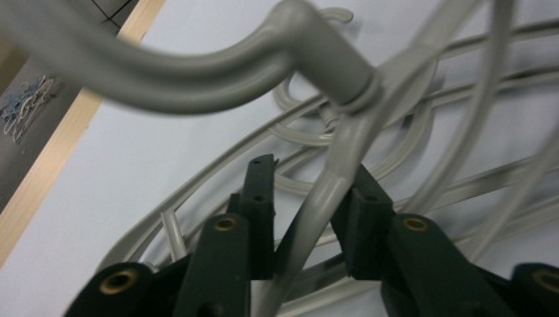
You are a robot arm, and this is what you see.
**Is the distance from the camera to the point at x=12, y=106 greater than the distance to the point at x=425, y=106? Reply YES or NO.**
YES

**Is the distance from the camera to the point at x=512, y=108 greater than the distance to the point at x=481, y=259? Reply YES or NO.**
YES

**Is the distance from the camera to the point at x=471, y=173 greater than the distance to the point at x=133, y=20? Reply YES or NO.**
NO

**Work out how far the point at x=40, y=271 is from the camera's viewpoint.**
Close to 260mm.

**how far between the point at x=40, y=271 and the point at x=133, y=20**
Around 335mm, point to point.

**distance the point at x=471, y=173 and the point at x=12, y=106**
I get 2309mm.

